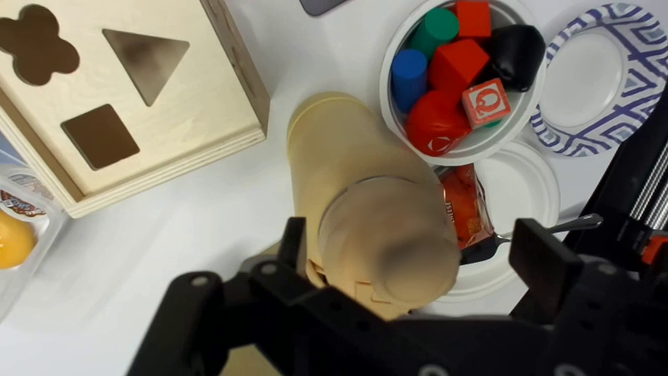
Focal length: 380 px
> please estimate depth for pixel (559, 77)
16.2 in
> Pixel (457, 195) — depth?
15.2 in
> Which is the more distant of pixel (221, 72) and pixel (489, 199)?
Pixel (489, 199)
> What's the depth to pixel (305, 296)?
3.8 in
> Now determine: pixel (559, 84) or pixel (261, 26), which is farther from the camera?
Pixel (559, 84)
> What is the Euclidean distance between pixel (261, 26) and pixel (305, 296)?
12.5 in
